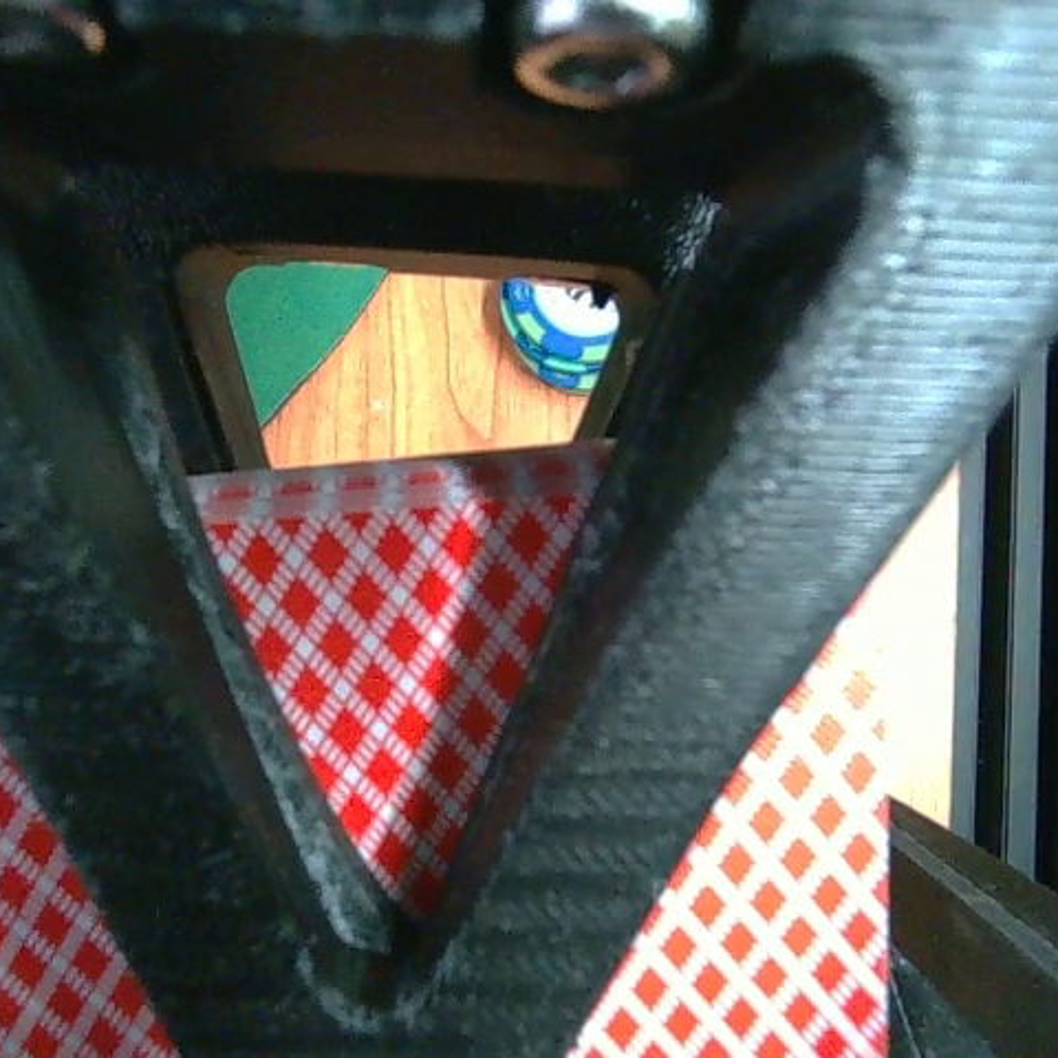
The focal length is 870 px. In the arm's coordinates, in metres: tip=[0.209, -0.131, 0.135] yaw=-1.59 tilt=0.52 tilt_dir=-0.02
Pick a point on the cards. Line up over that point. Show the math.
Cards: at (397, 640)
Spot straight below the gripper: (483, 843)
Error right in the picture ≈ -0.005 m
Error up in the picture ≈ 0.024 m
Picture right, in the arm's axes = (cos(yaw), sin(yaw)) = (cos(-1.59), sin(-1.59)) = (-0.019, -1.000)
Picture up, in the arm's axes = (-sin(yaw), cos(yaw)) = (1.000, -0.019)
Move = error right × picture right + error up × picture up = -0.005 × (-0.019, -1.000) + 0.024 × (1.000, -0.019) = (0.024, 0.005) m
Goal = tip + move = (0.209, -0.131) + (0.024, 0.005) = (0.233, -0.126) m
Length of the move = √(0.024² + 0.005²) = 0.025 m
Lined up already (within 0.02 m)? 0.025 ≥ 0.02, so no
